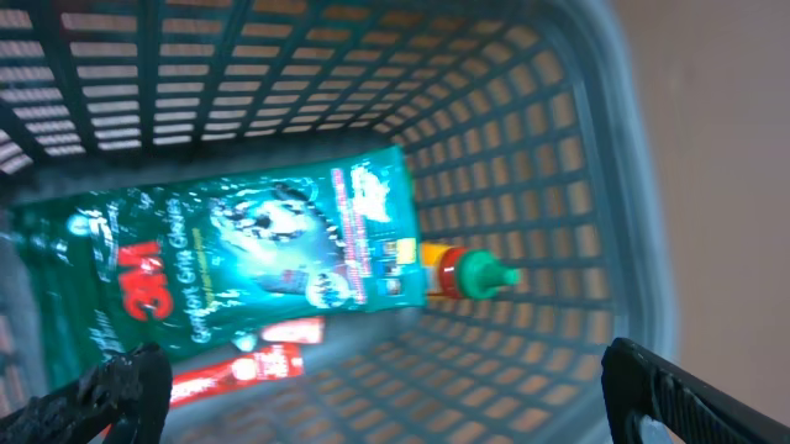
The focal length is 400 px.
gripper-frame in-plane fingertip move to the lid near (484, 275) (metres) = right 0.070 and down 0.103
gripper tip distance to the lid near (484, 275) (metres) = 0.231
